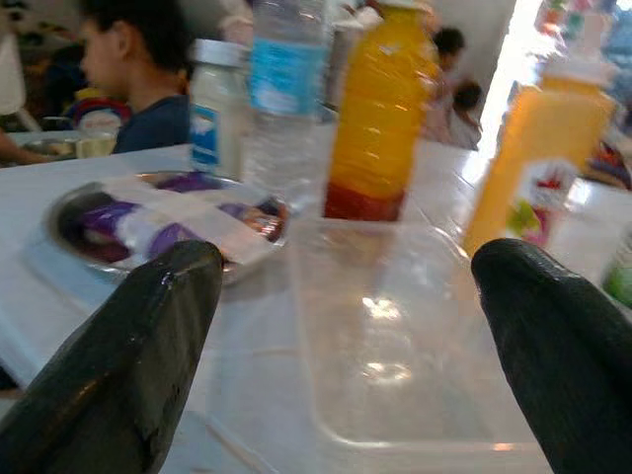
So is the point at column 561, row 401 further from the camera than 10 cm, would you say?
no

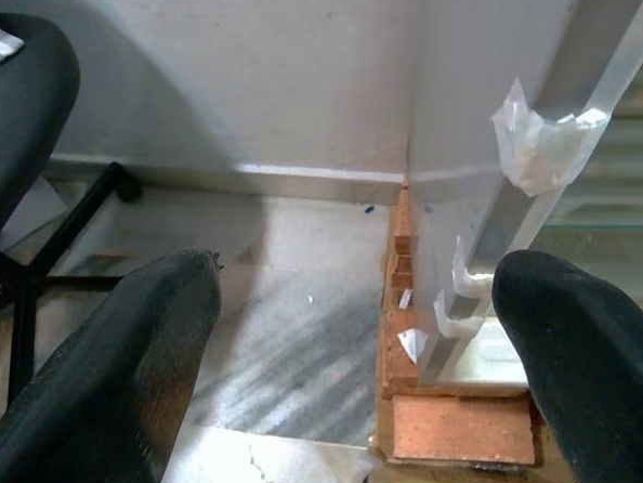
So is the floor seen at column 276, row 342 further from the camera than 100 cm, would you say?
no

